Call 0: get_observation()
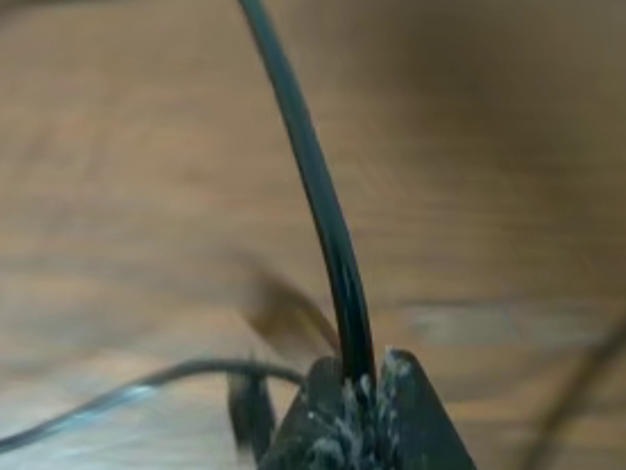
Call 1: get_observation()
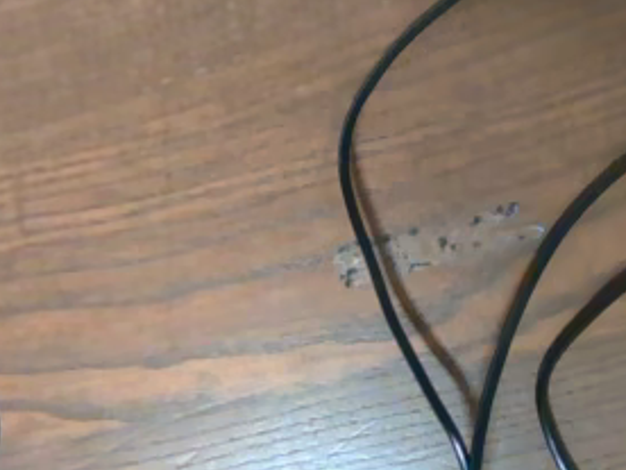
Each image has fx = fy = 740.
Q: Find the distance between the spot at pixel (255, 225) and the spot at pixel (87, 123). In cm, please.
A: 8.5
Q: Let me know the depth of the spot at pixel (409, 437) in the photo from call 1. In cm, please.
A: 28.7
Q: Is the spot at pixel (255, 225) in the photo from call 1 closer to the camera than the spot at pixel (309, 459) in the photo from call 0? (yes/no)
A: No
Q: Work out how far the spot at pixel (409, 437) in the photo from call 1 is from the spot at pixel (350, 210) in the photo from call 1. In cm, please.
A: 9.0
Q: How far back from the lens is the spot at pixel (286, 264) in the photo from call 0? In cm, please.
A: 29.3
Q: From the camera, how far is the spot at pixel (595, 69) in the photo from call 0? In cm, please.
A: 31.1
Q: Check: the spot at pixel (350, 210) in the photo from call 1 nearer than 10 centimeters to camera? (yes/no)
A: No
